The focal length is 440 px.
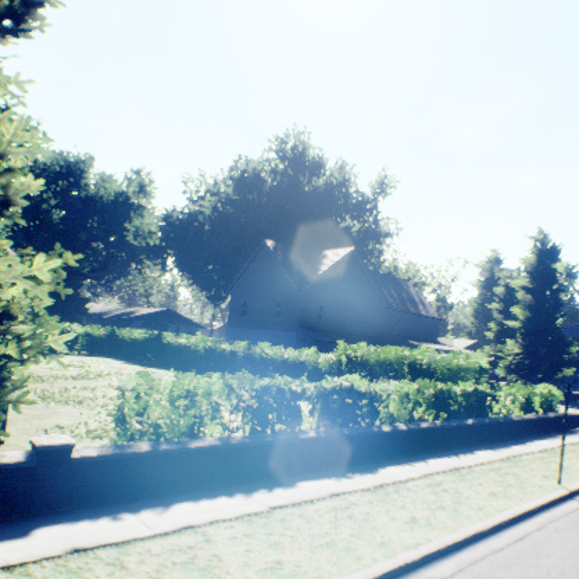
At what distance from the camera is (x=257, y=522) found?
18.9 feet

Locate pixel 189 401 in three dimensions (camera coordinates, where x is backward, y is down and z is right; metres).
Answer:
(-8.58, 2.22, -1.93)

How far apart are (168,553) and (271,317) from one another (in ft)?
107

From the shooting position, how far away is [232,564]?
460 centimetres

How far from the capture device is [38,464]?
564cm

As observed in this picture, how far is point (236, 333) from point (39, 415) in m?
29.3

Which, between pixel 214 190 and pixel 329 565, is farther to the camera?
pixel 214 190

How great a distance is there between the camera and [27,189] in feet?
21.6

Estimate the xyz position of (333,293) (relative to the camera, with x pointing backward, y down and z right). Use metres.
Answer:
(-37.33, 0.50, 3.82)

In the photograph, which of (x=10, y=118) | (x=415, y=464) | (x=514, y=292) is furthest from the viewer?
(x=514, y=292)

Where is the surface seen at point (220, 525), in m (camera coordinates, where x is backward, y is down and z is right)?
(-5.59, 3.11, -0.91)

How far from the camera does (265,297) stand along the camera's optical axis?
38443 millimetres

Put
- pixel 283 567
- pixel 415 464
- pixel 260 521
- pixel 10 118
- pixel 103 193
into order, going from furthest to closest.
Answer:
1. pixel 103 193
2. pixel 415 464
3. pixel 10 118
4. pixel 260 521
5. pixel 283 567

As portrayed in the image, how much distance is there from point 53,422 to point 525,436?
1504 centimetres

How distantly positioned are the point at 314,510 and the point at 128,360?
31.2m

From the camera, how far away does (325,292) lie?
36735mm

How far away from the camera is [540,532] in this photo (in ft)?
21.2

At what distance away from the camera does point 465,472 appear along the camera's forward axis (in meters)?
9.31

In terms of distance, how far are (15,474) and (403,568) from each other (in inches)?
193

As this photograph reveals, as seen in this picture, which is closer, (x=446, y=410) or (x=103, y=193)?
(x=446, y=410)

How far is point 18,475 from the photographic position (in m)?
5.54

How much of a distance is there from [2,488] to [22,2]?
6.58m

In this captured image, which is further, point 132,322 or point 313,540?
point 132,322
